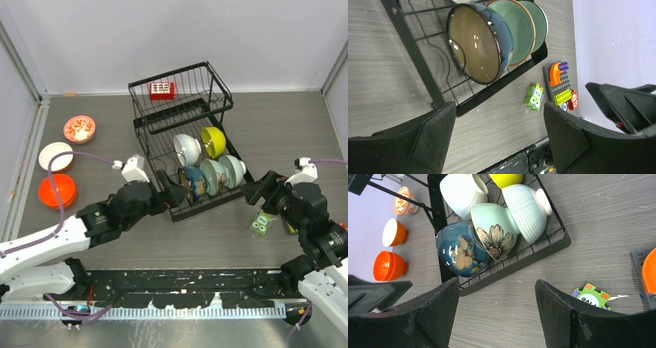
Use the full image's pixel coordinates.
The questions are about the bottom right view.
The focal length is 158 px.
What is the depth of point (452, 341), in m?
0.42
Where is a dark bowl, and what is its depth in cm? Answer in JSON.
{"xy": [460, 251], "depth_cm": 28.4}
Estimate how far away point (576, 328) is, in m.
0.07
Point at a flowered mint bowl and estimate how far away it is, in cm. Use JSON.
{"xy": [493, 232], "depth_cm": 25.7}
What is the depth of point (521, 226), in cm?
24.2
